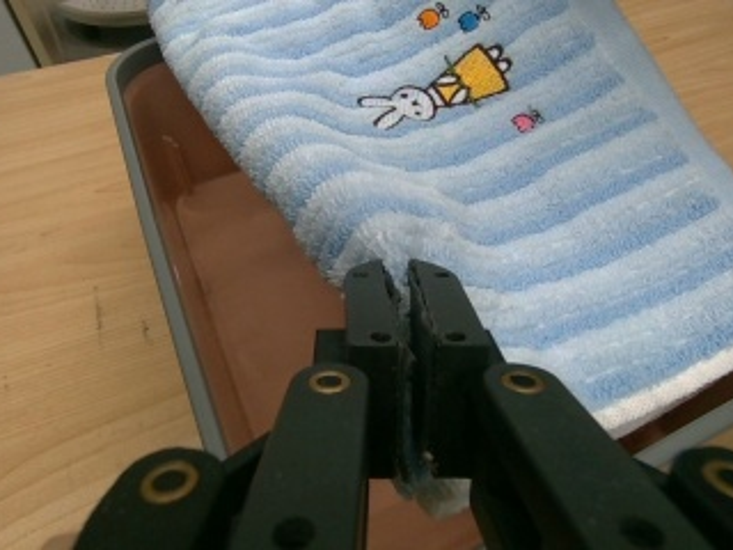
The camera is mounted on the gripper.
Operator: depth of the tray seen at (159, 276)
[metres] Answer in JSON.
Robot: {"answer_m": 0.147}
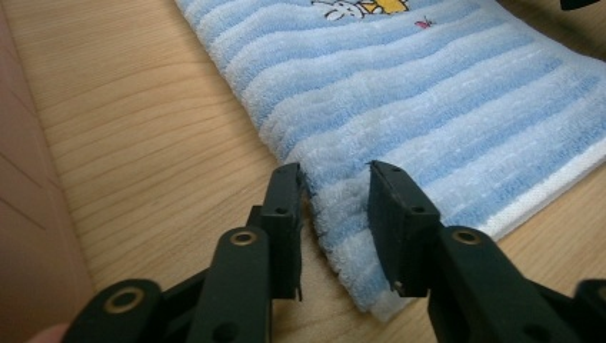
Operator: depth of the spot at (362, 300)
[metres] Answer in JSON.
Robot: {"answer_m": 0.089}
